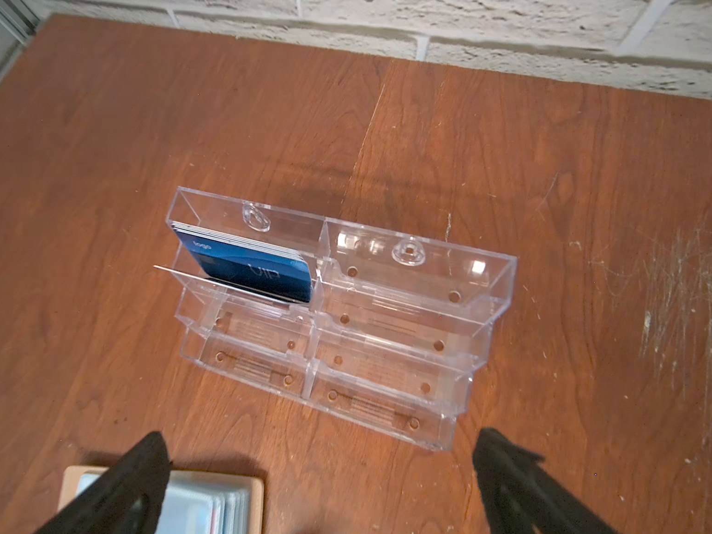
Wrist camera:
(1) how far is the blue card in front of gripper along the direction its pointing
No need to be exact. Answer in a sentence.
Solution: Depth-wise, along the approach, the blue card lies in front of the fingers by 120 mm.
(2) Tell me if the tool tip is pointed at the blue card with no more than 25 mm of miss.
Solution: no
